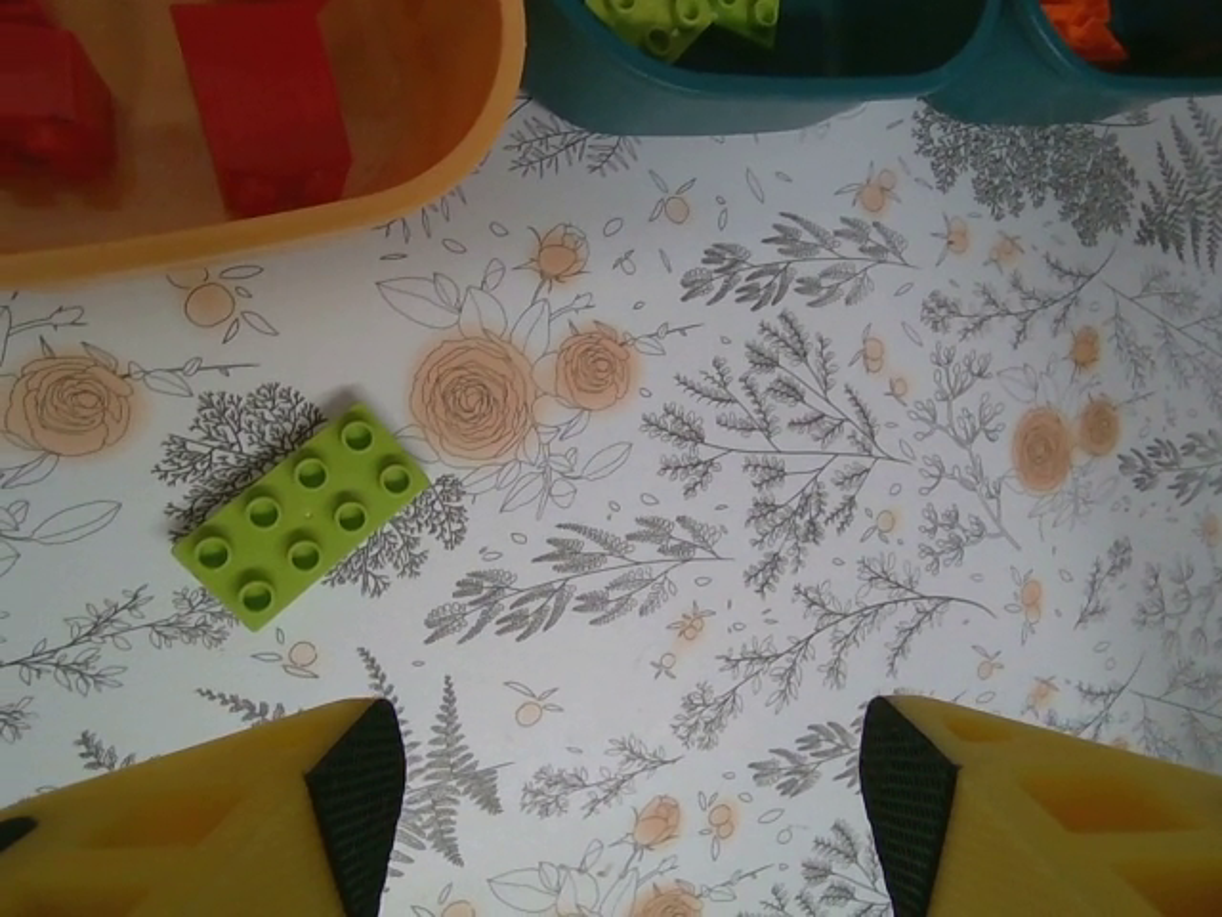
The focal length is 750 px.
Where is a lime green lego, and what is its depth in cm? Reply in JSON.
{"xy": [308, 514], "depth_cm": 20.6}
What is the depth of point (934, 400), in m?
0.310
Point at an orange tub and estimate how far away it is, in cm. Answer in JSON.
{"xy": [426, 67], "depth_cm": 20.8}
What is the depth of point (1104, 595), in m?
0.356
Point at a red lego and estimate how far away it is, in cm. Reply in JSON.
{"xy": [256, 56], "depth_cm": 17.6}
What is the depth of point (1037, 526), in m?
0.337
